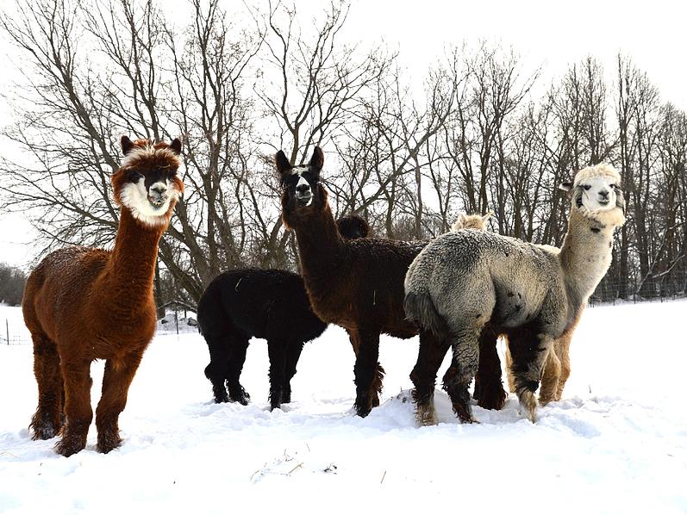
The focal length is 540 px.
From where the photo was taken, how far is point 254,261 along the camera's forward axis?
1991 centimetres

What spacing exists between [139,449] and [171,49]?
1879cm

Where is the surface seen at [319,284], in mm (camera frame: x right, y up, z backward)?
(-258, -290, -5717)

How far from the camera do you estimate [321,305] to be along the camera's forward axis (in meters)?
5.72

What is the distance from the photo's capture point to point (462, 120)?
96.5ft

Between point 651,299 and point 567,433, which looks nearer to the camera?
point 567,433

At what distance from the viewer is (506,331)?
16.7ft

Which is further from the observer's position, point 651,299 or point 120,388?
point 651,299

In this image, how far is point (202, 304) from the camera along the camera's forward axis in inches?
289

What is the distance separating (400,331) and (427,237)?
23.0 meters

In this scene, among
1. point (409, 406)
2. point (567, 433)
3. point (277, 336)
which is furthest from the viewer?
point (277, 336)

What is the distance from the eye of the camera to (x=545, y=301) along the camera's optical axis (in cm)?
502

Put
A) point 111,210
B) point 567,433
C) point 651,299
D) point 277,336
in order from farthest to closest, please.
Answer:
point 651,299
point 111,210
point 277,336
point 567,433

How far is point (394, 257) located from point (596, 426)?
104 inches

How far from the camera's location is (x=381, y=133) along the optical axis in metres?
22.5

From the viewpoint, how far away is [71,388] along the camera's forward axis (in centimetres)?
437

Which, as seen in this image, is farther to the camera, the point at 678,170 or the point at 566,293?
the point at 678,170

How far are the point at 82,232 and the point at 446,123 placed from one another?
18180mm

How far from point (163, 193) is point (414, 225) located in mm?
22736

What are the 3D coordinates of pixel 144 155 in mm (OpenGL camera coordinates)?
(-1665, 854, -4476)

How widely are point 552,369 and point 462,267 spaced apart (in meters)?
1.89

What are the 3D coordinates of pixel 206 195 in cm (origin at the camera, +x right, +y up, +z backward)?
(-487, 222, -1903)

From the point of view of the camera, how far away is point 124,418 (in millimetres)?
6025
